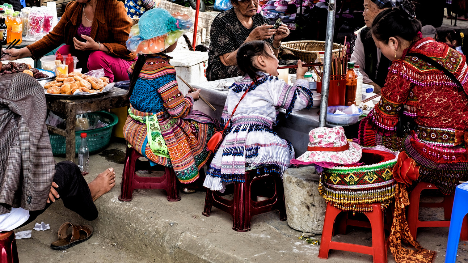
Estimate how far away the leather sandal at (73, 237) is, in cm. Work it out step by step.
Endpoints: (50, 246), (92, 228)
Real size ≈ 29.9 cm
Size in pixels = √((92 - 50)² + (246 - 228)²) = 46 px
Focal length ≈ 510 px
Depth = focal length · real size / size in pixels = 510 · 29.9 / 46 = 331.5 cm
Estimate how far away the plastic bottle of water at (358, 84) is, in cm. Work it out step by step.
Endpoints: (357, 64), (358, 105)
Real size ≈ 26.1 cm
Size in pixels = √((358 - 357)² + (105 - 64)²) = 41 px
Depth = focal length · real size / size in pixels = 510 · 26.1 / 41 = 324.7 cm
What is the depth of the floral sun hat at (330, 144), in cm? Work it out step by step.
Endpoints: (290, 160), (362, 155)
Real size ≈ 36.5 cm
Size in pixels = √((362 - 290)² + (160 - 155)²) = 72 px
Depth = focal length · real size / size in pixels = 510 · 36.5 / 72 = 258.5 cm
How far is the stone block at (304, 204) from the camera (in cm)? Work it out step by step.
Endpoints: (306, 166), (314, 233)
Real size ≈ 38.0 cm
Size in pixels = √((314 - 306)² + (233 - 166)²) = 67 px
Depth = focal length · real size / size in pixels = 510 · 38.0 / 67 = 289.3 cm
